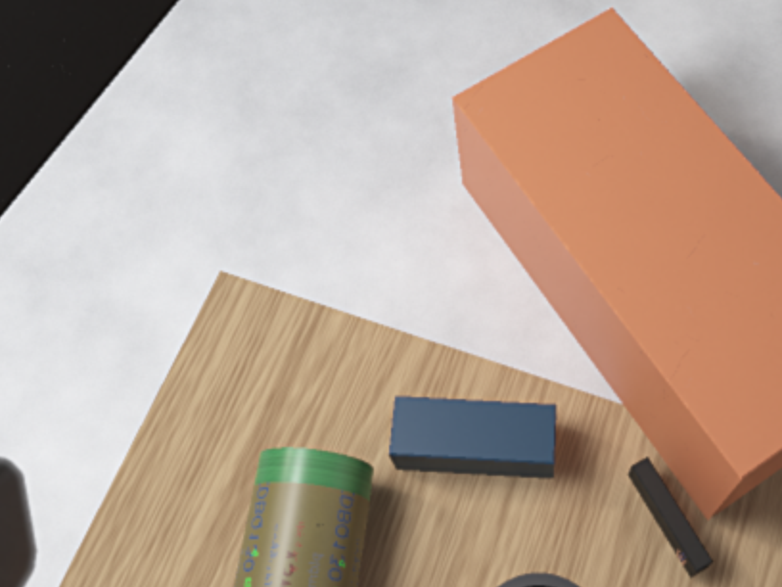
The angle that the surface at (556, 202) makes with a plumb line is 90°.
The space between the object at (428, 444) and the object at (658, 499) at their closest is 35 millimeters.
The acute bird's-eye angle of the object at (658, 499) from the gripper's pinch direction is 61°.
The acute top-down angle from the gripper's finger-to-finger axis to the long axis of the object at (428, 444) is 3°.
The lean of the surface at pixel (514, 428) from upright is 90°.
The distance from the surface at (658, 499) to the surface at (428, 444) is 106 millimeters.
